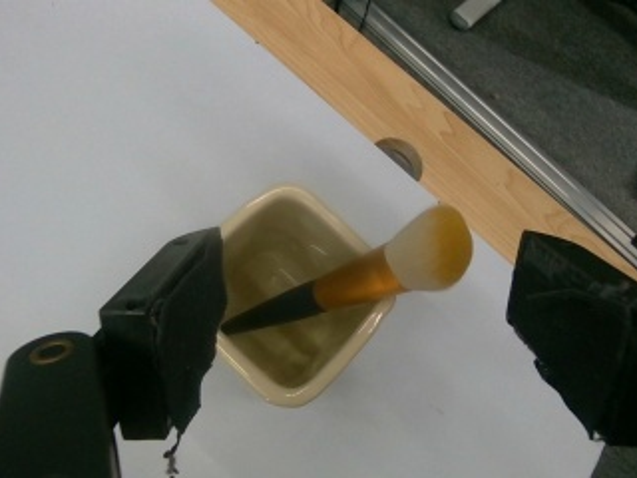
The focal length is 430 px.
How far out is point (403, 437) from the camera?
286 mm

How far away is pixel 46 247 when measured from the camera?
0.915ft

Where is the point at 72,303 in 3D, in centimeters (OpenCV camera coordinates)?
(-15.4, 4.1, 27.2)

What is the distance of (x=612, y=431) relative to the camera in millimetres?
70

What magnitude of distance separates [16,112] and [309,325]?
0.252 metres

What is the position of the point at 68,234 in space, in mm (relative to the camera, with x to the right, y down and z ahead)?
(-163, -3, 284)

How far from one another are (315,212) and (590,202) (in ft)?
4.116

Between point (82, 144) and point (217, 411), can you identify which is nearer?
point (217, 411)

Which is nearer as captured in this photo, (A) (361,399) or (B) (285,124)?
(A) (361,399)

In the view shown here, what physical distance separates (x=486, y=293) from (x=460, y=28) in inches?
47.64

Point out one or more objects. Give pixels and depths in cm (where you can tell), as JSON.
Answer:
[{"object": "cup", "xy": [301, 319]}, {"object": "brush", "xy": [351, 285], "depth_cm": 19.2}]

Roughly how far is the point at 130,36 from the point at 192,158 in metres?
0.116

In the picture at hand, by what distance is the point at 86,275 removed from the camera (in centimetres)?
27.9

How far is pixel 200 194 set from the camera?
310 millimetres

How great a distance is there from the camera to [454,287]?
327 mm

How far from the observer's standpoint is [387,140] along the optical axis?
14.98 inches

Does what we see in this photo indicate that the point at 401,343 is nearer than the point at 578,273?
No

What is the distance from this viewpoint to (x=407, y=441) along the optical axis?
0.286 metres
